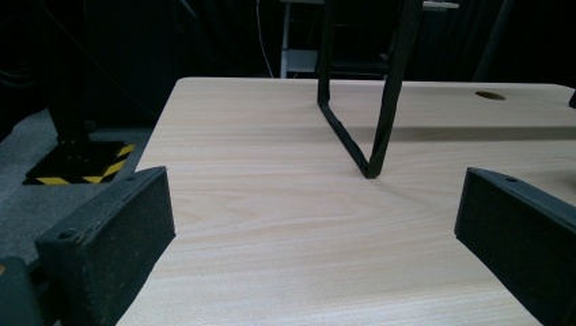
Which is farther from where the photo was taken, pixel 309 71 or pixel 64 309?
pixel 309 71

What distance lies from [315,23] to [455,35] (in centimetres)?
108.9

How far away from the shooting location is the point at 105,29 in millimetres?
1332

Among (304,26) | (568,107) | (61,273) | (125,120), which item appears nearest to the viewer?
(61,273)

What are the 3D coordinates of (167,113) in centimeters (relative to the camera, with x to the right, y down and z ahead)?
(-15.0, -6.2, 36.9)

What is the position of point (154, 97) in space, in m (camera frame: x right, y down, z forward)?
(-0.699, -0.346, 1.537)

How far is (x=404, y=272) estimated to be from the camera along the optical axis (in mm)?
181

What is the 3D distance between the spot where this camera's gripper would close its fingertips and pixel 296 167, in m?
0.164

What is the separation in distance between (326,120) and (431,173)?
5.79 inches

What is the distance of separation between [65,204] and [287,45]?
1494 mm

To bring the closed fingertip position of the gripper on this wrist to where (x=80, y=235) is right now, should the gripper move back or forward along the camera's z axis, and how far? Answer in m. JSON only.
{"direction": "back", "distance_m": 0.058}

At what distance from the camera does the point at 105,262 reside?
2.41 inches

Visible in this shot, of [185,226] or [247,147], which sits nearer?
[185,226]

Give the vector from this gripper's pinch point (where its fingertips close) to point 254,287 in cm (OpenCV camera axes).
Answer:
(-2.8, 6.3, 5.2)

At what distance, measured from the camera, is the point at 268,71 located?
2193 mm

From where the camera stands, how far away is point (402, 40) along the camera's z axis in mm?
205

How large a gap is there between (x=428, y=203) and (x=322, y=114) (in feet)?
0.641

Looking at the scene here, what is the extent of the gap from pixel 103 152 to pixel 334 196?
1.449 m

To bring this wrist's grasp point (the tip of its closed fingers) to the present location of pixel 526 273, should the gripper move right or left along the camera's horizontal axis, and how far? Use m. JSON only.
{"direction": "right", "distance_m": 0.048}

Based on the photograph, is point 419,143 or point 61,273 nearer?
point 61,273

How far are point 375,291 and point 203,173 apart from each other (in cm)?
16.8

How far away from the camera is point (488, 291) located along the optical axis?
173 mm

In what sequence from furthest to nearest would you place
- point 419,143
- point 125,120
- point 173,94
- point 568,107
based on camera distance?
1. point 125,120
2. point 568,107
3. point 173,94
4. point 419,143

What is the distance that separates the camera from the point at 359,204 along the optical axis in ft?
0.778

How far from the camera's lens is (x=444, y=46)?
220.1cm

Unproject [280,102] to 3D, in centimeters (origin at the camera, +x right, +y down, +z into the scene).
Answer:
(-1.0, -8.8, 42.9)

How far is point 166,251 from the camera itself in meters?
0.183
